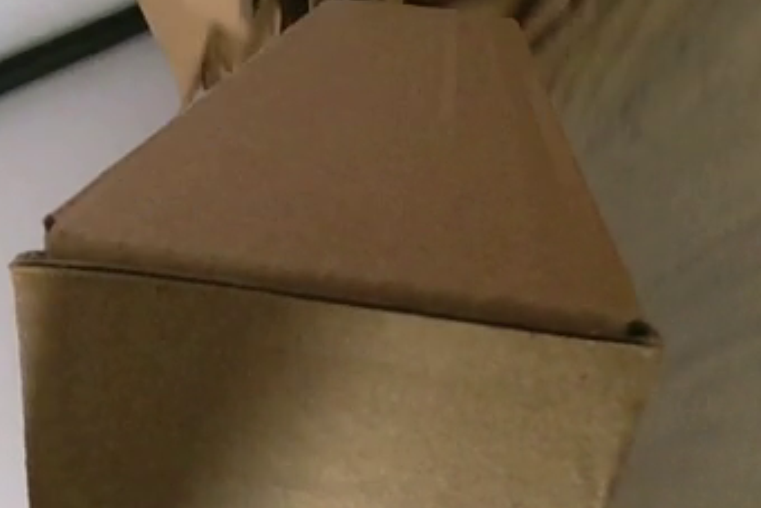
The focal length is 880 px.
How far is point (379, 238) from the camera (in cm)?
7.7
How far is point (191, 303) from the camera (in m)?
0.070
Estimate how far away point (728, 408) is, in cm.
44.6
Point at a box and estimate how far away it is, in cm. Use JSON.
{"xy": [339, 345], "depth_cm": 6.9}
